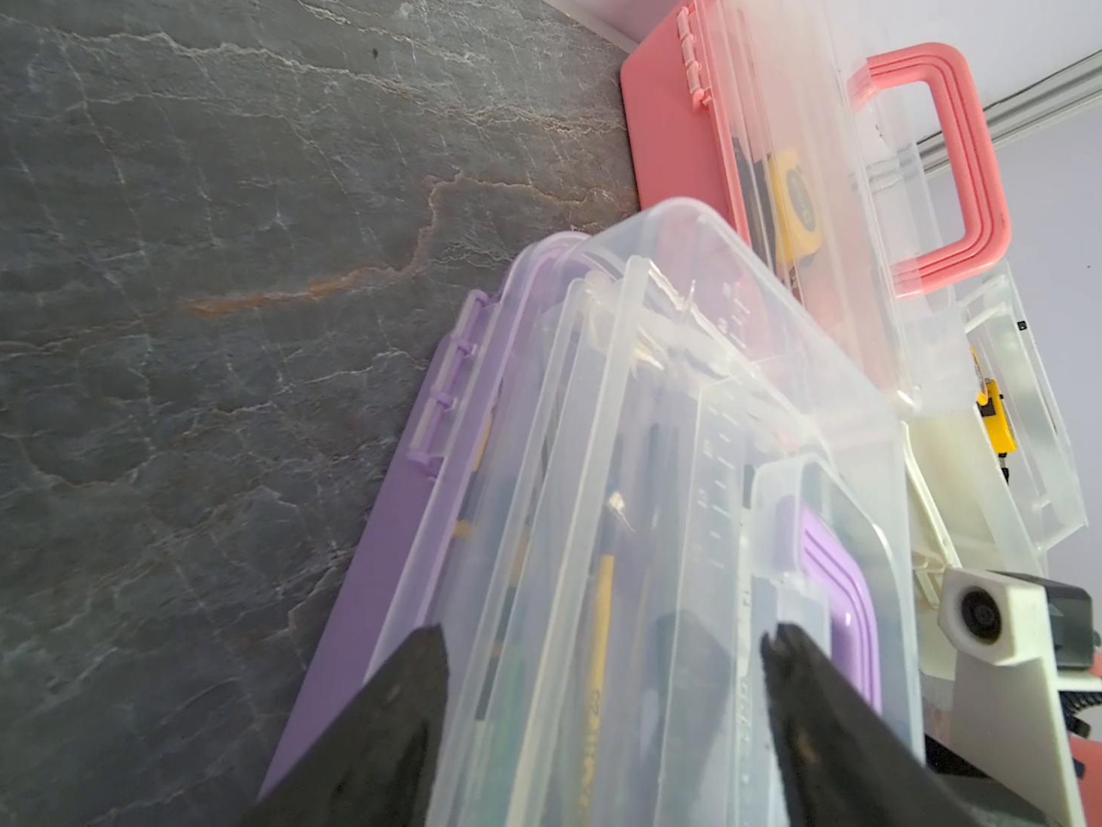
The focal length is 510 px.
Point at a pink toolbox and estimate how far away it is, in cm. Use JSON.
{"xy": [656, 143], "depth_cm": 30.2}
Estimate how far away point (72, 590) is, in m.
0.13
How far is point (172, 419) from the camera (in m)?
0.15
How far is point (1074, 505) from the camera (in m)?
0.49
